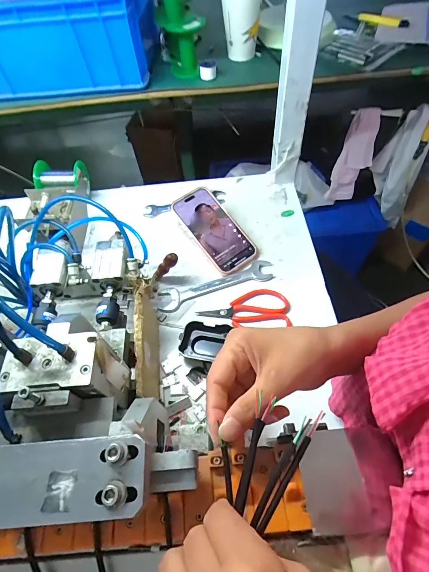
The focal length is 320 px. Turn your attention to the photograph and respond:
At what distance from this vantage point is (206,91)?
0.55 meters

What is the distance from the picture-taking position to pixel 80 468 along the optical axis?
179 mm

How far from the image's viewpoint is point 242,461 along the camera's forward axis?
0.24 m

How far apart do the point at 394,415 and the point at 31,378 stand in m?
0.25

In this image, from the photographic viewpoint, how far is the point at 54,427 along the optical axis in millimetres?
236

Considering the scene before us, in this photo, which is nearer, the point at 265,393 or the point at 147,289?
the point at 265,393

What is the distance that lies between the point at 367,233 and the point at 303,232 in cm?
59.0

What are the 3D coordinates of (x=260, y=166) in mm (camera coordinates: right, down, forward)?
(146, -380, 1002)

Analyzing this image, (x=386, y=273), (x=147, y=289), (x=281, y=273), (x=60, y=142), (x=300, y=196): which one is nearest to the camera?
(x=147, y=289)

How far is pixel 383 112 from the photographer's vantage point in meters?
0.78

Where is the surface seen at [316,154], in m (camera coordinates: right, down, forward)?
(0.373, -0.480, 1.151)

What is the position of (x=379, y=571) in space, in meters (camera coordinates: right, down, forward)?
(0.107, 0.184, 0.204)

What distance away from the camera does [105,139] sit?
6.313ft

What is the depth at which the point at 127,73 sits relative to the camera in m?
0.52

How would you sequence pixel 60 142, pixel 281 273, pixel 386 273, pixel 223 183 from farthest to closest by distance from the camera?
1. pixel 60 142
2. pixel 386 273
3. pixel 223 183
4. pixel 281 273

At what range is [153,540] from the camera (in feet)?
0.73

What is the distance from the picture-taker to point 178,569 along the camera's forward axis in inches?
6.17

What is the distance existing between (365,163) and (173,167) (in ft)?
3.02

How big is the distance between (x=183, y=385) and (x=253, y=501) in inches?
7.55

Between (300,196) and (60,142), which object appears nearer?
(300,196)

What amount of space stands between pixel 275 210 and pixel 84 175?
346mm

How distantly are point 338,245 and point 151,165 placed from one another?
995 mm

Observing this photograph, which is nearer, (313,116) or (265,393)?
(265,393)
